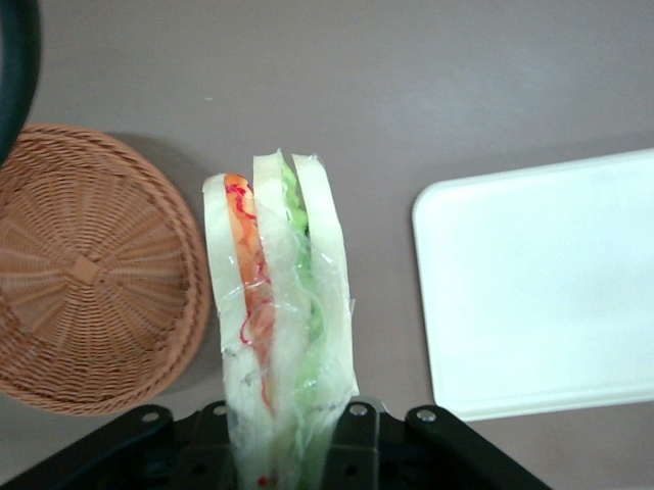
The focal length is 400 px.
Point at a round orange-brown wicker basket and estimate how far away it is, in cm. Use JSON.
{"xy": [105, 293], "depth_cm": 42.1}
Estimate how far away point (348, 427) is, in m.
0.107
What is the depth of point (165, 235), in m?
0.409
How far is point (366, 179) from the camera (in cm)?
40.7
